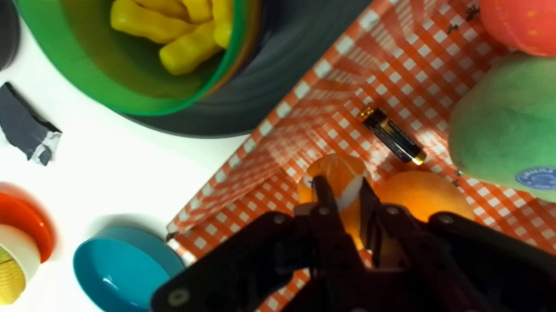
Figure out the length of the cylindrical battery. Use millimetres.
I'd say 50 millimeters.
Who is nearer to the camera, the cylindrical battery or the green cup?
The green cup, it seems.
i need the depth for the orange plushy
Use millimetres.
That's 176 millimeters.
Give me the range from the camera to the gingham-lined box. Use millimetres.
Approximately 118 millimeters.
